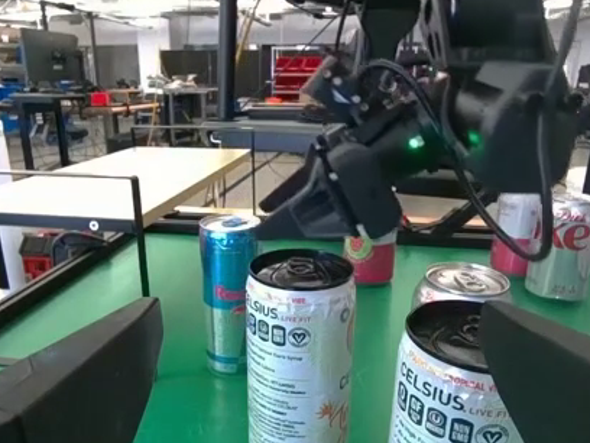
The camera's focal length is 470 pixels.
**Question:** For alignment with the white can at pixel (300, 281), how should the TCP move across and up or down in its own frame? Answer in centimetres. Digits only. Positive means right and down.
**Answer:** -0.1, 4.1

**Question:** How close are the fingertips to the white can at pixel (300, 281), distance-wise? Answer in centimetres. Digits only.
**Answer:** 11.4

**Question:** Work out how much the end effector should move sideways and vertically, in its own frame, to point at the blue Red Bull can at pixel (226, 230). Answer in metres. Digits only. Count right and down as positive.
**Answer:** -0.053, 0.064

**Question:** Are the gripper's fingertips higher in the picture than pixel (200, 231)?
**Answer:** no

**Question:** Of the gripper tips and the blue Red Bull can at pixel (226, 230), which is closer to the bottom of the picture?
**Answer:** the gripper tips

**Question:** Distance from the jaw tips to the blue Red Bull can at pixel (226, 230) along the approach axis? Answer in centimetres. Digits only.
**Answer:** 24.5

